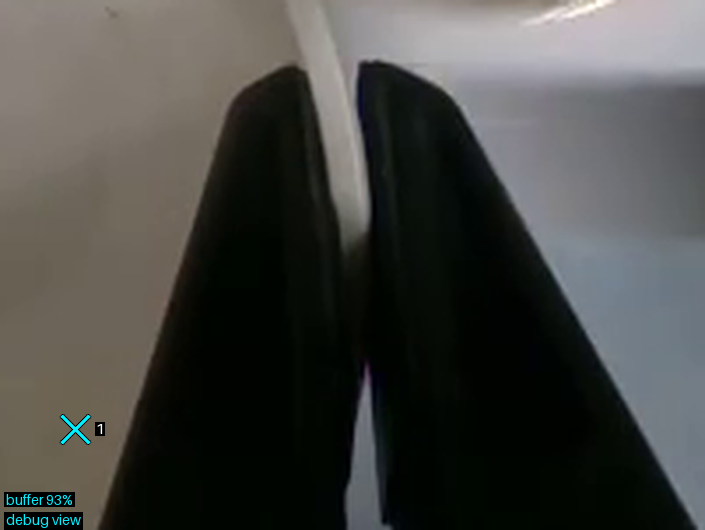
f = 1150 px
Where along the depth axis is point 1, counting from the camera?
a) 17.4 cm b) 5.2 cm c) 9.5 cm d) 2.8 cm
a
